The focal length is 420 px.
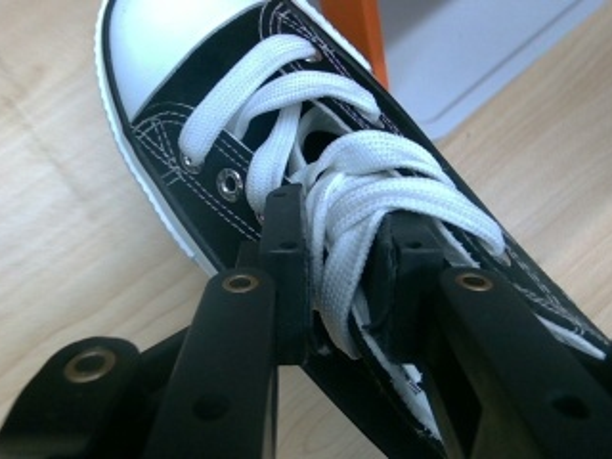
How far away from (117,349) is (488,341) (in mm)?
57

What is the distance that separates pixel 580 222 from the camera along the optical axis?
9.09 inches

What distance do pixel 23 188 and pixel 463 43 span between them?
0.241 meters

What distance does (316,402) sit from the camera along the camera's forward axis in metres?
0.202

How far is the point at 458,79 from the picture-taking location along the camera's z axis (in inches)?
8.89

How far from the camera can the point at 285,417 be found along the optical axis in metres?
0.199

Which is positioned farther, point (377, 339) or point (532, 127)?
point (532, 127)

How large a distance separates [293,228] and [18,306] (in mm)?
171

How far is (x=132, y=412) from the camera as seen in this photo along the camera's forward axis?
0.060 metres

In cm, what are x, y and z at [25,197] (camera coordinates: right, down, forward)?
(-13.6, -1.5, 19.9)

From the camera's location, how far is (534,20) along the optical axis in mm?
235

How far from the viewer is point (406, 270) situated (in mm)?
82

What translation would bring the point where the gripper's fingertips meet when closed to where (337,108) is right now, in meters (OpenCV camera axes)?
(0.005, -0.031, 0.013)

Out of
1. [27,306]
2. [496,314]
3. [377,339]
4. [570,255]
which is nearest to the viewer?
[496,314]

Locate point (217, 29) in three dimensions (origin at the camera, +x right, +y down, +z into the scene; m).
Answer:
(-0.027, -0.060, 0.123)

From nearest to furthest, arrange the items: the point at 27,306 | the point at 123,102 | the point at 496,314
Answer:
the point at 496,314
the point at 123,102
the point at 27,306

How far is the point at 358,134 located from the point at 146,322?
14.5cm

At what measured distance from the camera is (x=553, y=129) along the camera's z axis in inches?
9.32

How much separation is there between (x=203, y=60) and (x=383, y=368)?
99mm

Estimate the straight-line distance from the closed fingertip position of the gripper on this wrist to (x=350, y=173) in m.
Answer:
0.013

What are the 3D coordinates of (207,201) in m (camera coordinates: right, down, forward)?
(-0.029, -0.008, 0.122)

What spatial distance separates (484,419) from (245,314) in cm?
4.0

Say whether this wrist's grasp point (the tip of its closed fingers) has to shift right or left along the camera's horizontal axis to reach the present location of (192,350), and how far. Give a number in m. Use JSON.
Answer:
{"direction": "left", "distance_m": 0.021}

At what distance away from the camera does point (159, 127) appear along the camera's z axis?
12.2 centimetres

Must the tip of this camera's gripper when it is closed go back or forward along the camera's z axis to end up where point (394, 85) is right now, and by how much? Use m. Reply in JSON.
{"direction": "forward", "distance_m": 0.114}

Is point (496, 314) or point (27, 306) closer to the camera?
point (496, 314)

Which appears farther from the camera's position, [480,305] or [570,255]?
[570,255]
